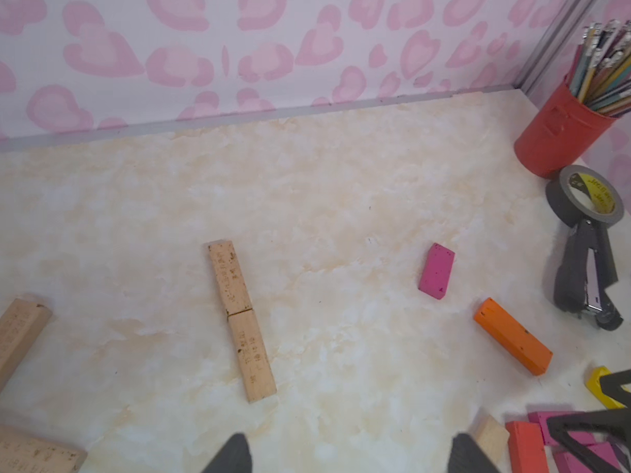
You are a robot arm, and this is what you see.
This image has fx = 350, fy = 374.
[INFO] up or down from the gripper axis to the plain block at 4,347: down
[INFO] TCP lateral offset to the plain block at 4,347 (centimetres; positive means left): 27.2
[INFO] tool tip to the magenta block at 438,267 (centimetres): 33.2
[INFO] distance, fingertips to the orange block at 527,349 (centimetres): 35.0
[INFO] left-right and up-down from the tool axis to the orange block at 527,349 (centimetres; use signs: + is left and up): (-19.6, -17.3)
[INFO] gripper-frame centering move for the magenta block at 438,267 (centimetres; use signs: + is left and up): (-10.4, -11.0)
